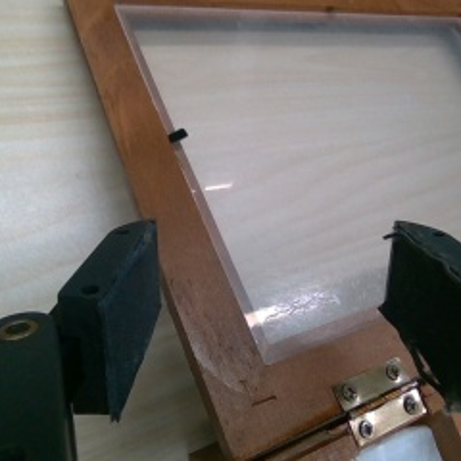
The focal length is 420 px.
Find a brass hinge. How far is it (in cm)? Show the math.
Pixel: (379, 400)
Edge pixels: (367, 372), (395, 428)
Apparent size = √((395 − 367)² + (428 − 372)²) = 63 px
True size ≈ 1.6 cm
Distance = focal length × true size ÷ apparent size = 420 × 1.6 ÷ 63 = 10.7 cm
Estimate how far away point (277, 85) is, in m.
0.211
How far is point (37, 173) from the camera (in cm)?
15.1
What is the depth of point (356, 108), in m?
0.226
